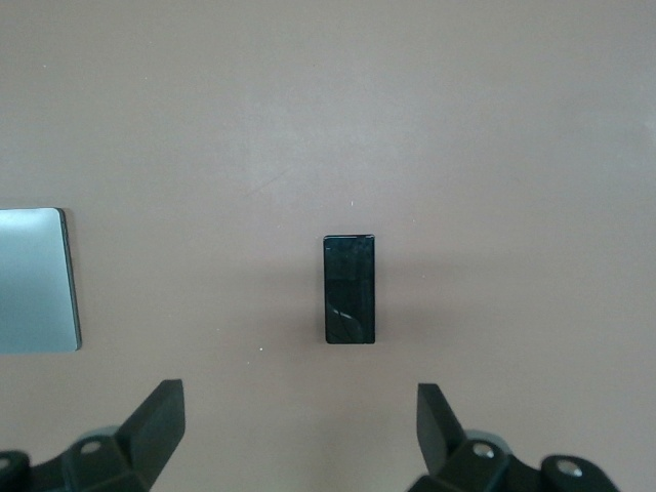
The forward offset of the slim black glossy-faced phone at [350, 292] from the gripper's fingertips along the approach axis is 39.7 cm.
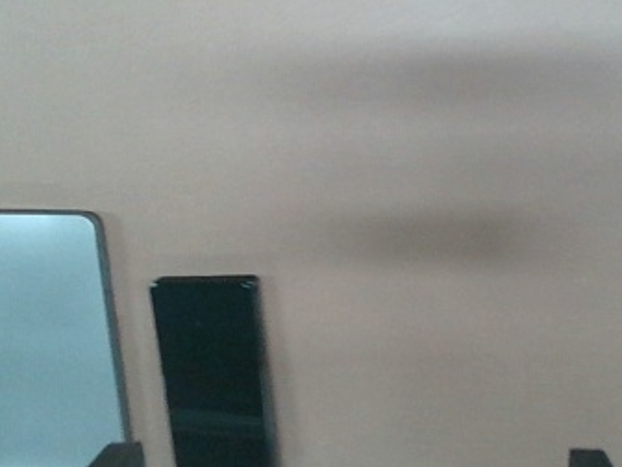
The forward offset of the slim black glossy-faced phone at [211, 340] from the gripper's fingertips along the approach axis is 30.0 cm.
